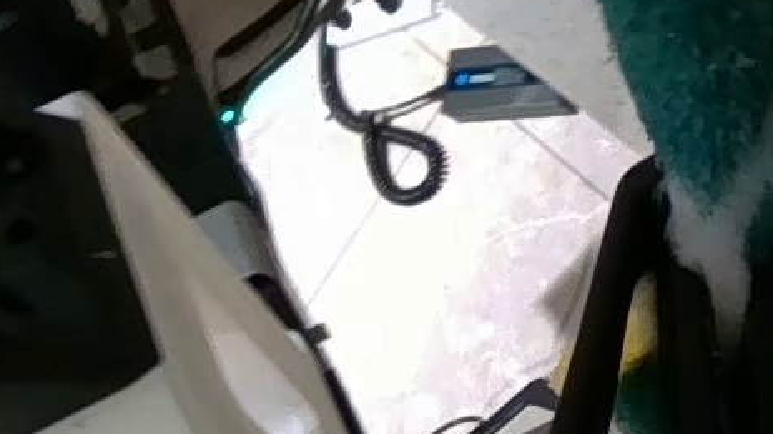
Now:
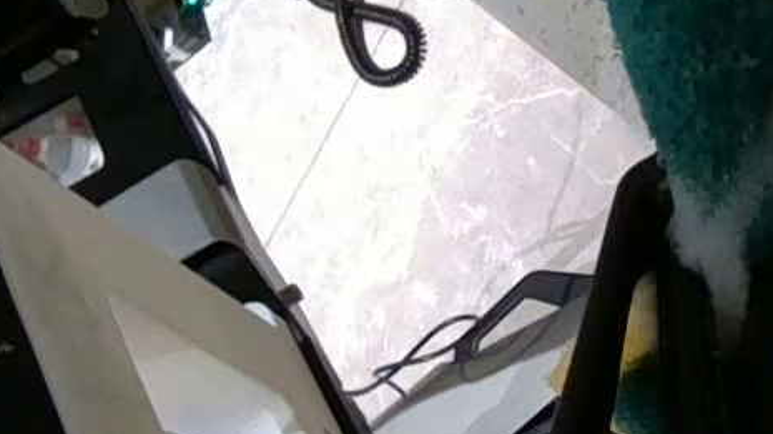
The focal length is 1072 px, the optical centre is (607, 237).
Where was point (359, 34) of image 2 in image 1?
[384, 154]
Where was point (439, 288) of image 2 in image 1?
[443, 401]
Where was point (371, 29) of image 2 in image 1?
[396, 150]
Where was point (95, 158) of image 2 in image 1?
hidden
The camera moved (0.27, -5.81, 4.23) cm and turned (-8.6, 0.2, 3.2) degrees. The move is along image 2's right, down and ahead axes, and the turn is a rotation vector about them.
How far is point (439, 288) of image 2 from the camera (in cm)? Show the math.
Match in image 1: (443, 401)
Lens distortion: small
Without the rotation = (443, 401) rotated by (8.6, -0.2, -3.2) degrees = (446, 248)
Parallax in y = 248 - 288 = -40 px
Pixels from centre = 248 - 237 = 11 px
Depth = (focal length · move down - pixels from centre · move ahead) / parallax = (1072 · (-5.81) - 11 · 4.23) / (-40) = (-6228.32 - 46.53) / (-40) = -6274.85 / (-40) = 156.9 cm
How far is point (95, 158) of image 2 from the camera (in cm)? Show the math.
Match in image 1: hidden, so can't triangulate
Estimated depth ≈ 58.0 cm
